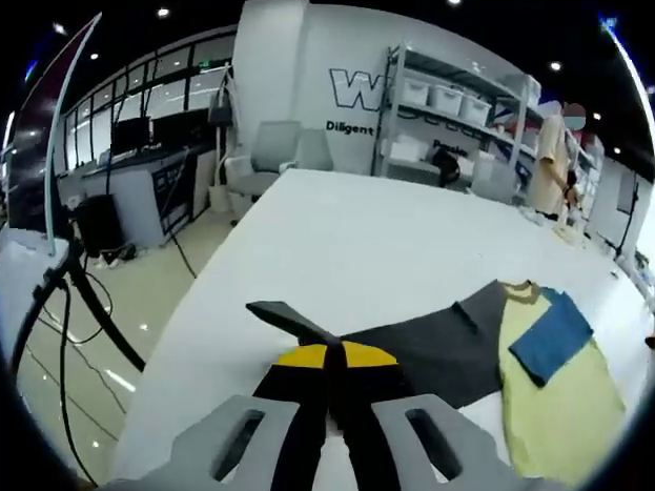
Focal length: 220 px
distance camera the spot at pixel (x=420, y=137)
A rough figure will do. -> about 2227 millimetres
In this image, which is closer: the spot at pixel (x=193, y=369) or the spot at pixel (x=402, y=139)? -> the spot at pixel (x=193, y=369)
From the camera, how far is the spot at pixel (x=414, y=121)? A rough figure will do. -> about 2137 millimetres
The spot at pixel (x=171, y=333) closer than the spot at pixel (x=413, y=283)? Yes or no? -> yes
What depth does the camera see the spot at pixel (x=325, y=289) at? A rough figure will do. -> about 304 millimetres
